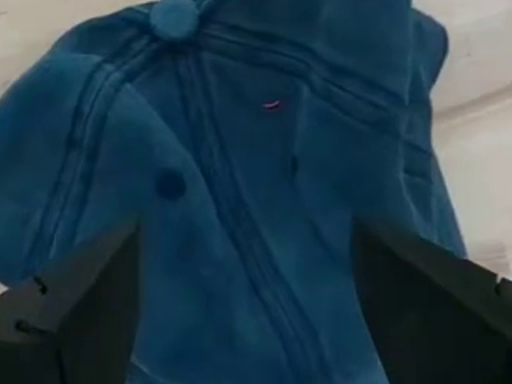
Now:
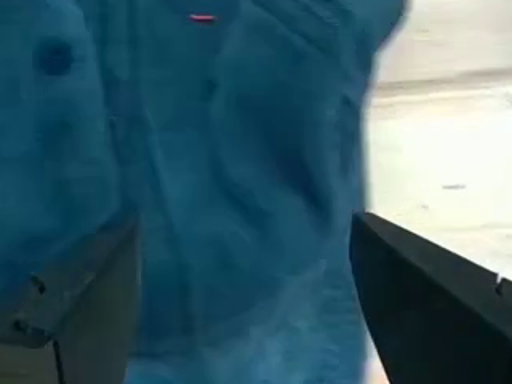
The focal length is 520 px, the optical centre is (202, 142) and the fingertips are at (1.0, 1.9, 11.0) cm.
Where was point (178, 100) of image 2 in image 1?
[269, 181]
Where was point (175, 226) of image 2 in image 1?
[294, 291]
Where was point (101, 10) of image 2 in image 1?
[188, 122]
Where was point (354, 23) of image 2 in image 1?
[403, 100]
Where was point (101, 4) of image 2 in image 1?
[186, 117]
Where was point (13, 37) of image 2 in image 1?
[133, 172]
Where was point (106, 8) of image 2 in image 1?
[191, 120]
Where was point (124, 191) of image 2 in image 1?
[247, 272]
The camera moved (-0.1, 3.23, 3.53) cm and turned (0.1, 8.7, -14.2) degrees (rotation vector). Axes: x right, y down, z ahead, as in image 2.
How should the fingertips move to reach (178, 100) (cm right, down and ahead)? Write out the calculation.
Same point in image 1: (269, 181)
Lens distortion: small
Without the rotation = (269, 181) rotated by (-0.1, -8.7, 14.2) degrees = (179, 187)
Shift in y = 187 - 100 = 87 px
Pixels from centre = 187 - 142 = 45 px
Depth = (focal length * move down - pixels from centre * move ahead) / shift = (520 * 3.23 - 45 * 3.53) / 87 = (1679.6 - 158.85) / 87 = 1520.75 / 87 = 17.5 cm
Right of the camera = (x - centre x) * depth / focal length = (178 - 202) * 17.5 / 520 = -0.8 cm
Down from the camera = (y - centre y) * depth / focal length = (100 - 142) * 17.5 / 520 = -1.4 cm
Offset = (right, down, depth) - fingertips = (-0.8, -1.4, 17.5) - (1.0, 1.9, 11.0) = (-1.8, -3.3, 6.5) cm
Between the fingers? no
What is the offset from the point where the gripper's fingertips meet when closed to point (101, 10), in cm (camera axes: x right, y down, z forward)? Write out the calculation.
Same point in image 1: (188, 122)
Lens distortion: small
Without the rotation = (188, 122) rotated by (-0.1, -8.7, 14.2) degrees = (114, 110)
Shift in y = 110 - 10 = 100 px
Pixels from centre = 110 - 142 = -32 px
Depth = (focal length * move down - pixels from centre * move ahead) / shift = (520 * 3.23 - (-32) * 3.53) / 100 = (1679.6 - (-112.96)) / 100 = 1792.56 / 100 = 17.9 cm
Right of the camera = (x - centre x) * depth / focal length = (101 - 202) * 17.9 / 520 = -3.5 cm
Down from the camera = (y - centre y) * depth / focal length = (10 - 142) * 17.9 / 520 = -4.5 cm
Offset = (right, down, depth) - fingertips = (-3.5, -4.5, 17.9) - (1.0, 1.9, 11.0) = (-4.5, -6.4, 6.9) cm
Between the fingers? no
